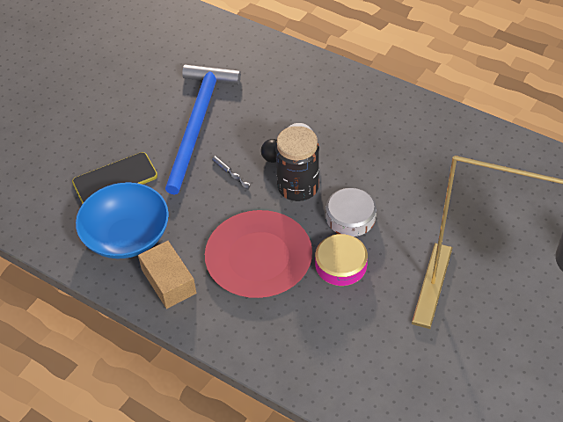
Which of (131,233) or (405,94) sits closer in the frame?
(131,233)

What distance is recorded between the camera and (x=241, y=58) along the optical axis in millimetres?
1860

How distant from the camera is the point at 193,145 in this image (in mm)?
1695

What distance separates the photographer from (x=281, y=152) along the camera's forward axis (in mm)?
1544

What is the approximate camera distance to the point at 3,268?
2.534 meters

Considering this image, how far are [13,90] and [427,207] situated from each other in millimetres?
835

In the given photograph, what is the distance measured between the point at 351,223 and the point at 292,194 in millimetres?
124

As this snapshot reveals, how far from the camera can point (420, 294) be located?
1.490 meters

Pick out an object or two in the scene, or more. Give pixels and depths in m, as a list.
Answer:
- phone [115,174]: 1.670 m
- bowl [122,220]: 1.610 m

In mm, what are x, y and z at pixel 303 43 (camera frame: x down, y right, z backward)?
(-338, 43, -1882)

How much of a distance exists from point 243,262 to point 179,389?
2.773ft

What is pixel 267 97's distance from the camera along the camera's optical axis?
1791 millimetres

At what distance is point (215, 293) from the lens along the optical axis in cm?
151.7

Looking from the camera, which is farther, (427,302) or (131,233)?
(131,233)

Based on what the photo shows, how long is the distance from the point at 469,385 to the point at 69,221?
2.388ft

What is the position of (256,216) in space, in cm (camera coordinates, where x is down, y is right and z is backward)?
(1.0, -4.3, -159.6)

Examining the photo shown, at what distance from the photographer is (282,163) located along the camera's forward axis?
5.116ft

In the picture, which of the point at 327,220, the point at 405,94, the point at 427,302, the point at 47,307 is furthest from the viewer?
the point at 47,307
